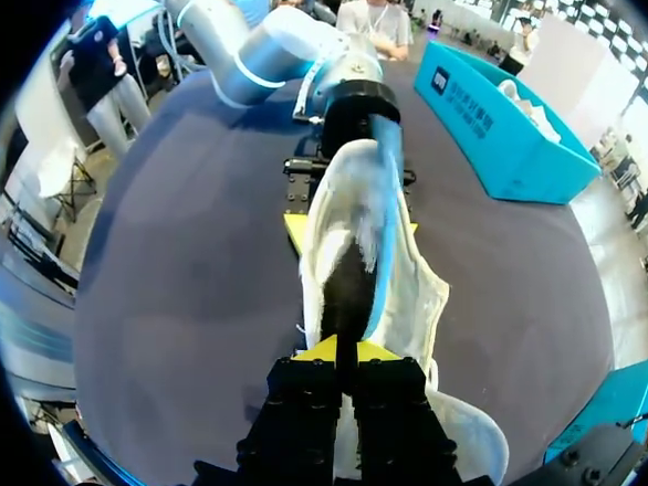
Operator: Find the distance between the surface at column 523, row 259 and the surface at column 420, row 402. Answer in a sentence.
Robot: They're about 30.3 cm apart.
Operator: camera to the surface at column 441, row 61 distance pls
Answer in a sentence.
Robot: I'd estimate 31.5 cm.
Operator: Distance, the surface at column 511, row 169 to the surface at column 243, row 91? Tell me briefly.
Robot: About 39.3 cm.
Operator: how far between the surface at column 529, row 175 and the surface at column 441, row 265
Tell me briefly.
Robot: Somewhere around 20.7 cm.
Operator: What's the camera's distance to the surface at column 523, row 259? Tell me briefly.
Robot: Roughly 23.7 cm.
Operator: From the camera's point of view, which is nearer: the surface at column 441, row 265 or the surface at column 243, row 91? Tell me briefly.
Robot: The surface at column 441, row 265, I think.
